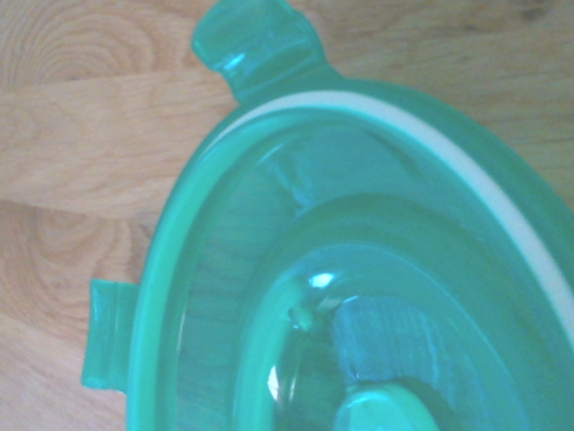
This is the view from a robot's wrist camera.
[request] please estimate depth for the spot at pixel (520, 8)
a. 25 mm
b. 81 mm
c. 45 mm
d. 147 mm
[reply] d
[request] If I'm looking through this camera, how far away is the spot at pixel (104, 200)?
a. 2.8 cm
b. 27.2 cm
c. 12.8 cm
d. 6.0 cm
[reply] b
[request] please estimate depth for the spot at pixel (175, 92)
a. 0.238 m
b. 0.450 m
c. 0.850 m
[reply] a
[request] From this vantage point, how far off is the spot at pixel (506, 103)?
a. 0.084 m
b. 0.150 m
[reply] b
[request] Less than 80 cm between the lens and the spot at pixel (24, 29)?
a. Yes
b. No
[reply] a
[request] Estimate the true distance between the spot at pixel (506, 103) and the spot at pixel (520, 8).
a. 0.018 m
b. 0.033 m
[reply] a
